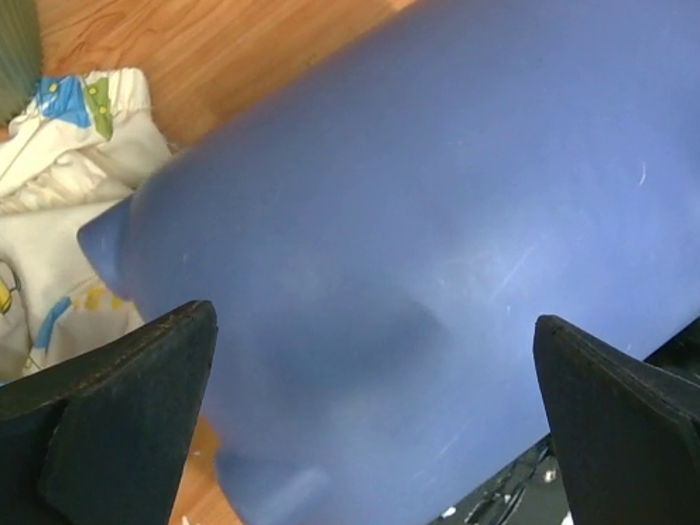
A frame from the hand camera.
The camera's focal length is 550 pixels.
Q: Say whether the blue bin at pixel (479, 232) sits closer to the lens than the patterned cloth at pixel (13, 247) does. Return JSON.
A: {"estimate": true}
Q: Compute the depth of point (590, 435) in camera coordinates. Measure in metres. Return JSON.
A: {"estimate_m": 0.108}
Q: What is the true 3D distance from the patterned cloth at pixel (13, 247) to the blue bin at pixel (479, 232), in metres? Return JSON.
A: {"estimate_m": 0.236}
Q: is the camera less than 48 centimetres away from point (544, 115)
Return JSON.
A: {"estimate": true}
